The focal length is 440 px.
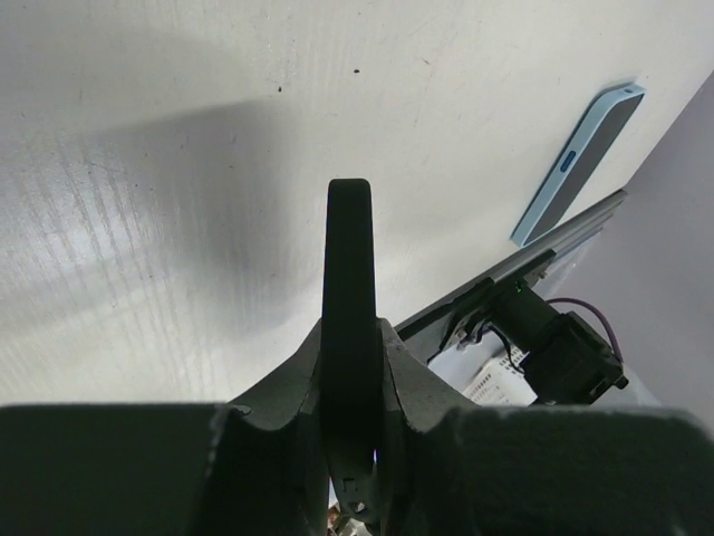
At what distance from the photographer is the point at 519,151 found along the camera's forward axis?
291 mm

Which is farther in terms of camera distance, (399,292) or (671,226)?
(671,226)

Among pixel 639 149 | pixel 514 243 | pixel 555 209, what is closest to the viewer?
pixel 555 209

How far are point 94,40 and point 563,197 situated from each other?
0.38 meters

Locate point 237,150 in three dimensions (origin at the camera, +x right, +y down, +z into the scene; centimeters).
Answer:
(-4.0, -4.1, 14.2)

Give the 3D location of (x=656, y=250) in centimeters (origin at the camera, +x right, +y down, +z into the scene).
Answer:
(45.4, -3.7, 66.3)

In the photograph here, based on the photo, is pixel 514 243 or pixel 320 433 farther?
pixel 514 243

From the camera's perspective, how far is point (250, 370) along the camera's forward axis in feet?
0.82

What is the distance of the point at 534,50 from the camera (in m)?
0.22

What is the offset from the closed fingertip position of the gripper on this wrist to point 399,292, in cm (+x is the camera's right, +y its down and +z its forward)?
(3.1, -0.5, 17.2)

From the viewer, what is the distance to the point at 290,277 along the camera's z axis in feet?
0.70

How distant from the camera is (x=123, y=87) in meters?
0.11

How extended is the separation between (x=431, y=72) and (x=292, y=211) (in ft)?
0.27

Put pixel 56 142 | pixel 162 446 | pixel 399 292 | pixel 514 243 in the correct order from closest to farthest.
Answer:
pixel 162 446 < pixel 56 142 < pixel 399 292 < pixel 514 243

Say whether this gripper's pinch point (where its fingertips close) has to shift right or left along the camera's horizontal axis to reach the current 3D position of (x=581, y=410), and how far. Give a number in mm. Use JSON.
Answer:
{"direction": "right", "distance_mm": 19}

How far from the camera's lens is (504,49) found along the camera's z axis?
0.20m

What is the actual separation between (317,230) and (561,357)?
1.174ft

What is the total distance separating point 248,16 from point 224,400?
205 millimetres

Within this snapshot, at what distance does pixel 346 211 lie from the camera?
0.11 metres

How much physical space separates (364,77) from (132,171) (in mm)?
85

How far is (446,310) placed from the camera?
0.44 m

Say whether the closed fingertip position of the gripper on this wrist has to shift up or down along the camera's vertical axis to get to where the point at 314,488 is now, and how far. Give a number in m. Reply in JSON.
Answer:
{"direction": "down", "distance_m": 0.019}

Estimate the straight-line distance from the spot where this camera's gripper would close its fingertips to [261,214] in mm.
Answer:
58

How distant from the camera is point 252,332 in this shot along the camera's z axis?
0.739ft

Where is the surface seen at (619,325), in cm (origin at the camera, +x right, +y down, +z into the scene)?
(45.5, 8.9, 76.0)

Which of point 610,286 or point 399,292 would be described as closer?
point 399,292

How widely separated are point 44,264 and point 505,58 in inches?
8.14
